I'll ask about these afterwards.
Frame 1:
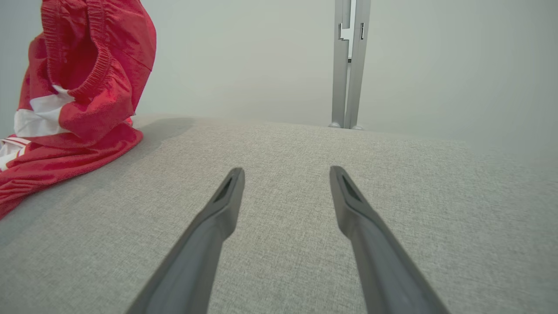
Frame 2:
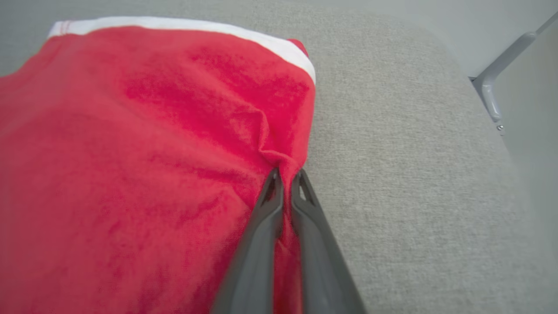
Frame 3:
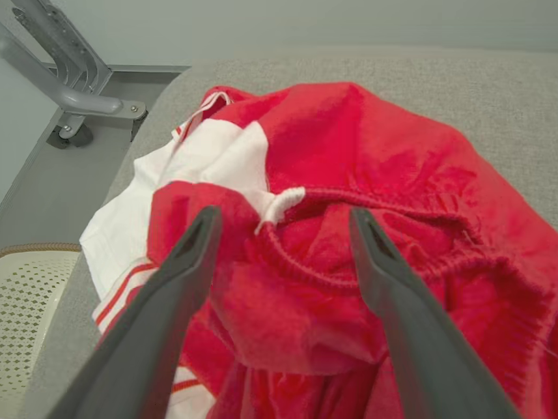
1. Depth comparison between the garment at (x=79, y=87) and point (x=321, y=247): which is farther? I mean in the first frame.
the garment at (x=79, y=87)
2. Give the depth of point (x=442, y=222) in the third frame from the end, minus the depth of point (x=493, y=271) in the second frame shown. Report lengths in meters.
0.040 m
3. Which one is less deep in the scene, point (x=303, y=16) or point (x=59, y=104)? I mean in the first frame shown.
point (x=59, y=104)
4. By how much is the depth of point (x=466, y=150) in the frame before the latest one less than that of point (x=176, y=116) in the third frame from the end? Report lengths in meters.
0.301 m
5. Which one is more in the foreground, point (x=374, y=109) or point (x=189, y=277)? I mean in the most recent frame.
point (x=189, y=277)
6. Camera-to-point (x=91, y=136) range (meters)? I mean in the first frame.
0.288 m
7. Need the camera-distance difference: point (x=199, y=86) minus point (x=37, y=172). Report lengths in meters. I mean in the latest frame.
-0.460 m
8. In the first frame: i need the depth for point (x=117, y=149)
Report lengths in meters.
0.324 m
